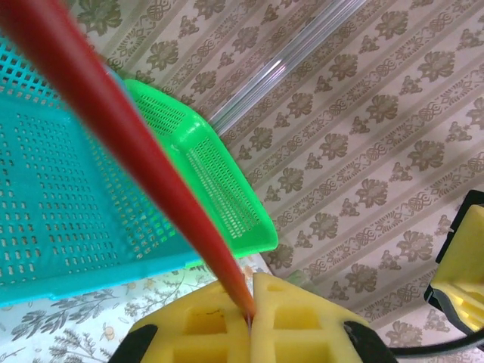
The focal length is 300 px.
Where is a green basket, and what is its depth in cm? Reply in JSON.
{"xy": [189, 140], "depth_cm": 70.7}
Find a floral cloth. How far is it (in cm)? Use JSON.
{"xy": [78, 329], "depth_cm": 29.1}
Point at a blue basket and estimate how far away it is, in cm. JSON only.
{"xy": [81, 231], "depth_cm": 36.3}
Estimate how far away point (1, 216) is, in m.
0.300
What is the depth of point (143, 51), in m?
0.540
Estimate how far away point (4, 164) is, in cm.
34.0
